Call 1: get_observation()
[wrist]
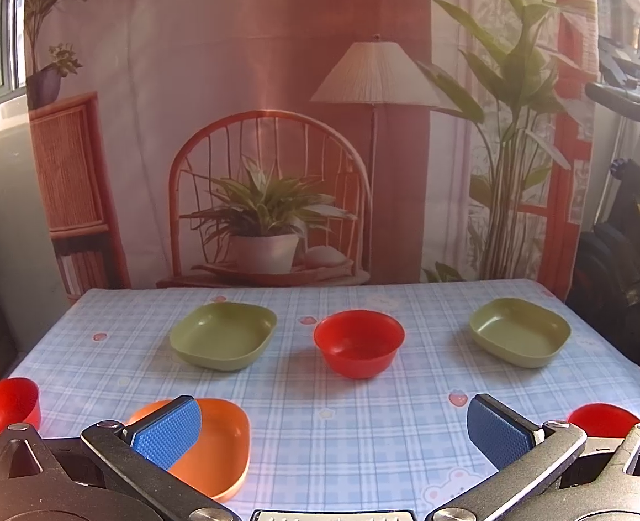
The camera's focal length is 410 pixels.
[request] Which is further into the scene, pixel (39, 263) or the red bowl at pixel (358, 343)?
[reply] pixel (39, 263)
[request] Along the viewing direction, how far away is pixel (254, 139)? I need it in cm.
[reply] 76.3 cm
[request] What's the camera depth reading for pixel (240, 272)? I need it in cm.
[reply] 87.5 cm
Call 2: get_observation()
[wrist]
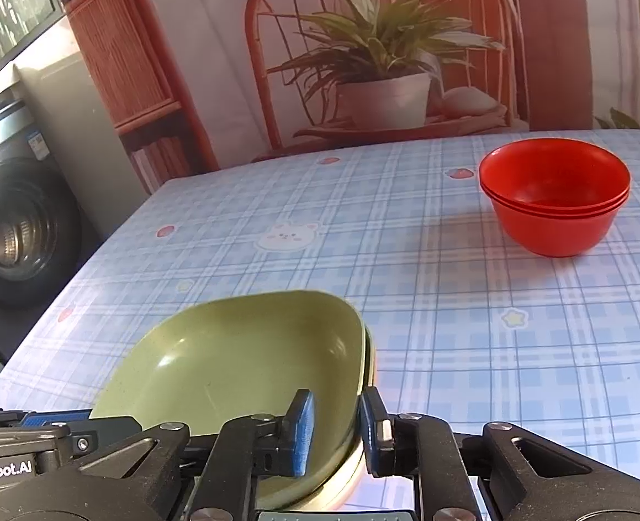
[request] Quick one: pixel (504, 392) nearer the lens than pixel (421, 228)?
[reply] yes
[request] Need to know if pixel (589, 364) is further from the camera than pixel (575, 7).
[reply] no
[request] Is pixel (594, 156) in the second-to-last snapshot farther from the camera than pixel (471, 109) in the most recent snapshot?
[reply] yes
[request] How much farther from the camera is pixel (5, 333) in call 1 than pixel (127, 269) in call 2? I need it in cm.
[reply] 86.9 cm
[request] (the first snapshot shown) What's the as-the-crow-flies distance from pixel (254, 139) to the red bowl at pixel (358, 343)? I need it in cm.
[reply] 43.8 cm
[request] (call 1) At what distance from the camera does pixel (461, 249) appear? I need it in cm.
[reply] 86.3 cm
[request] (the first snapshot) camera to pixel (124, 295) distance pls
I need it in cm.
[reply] 76.6 cm
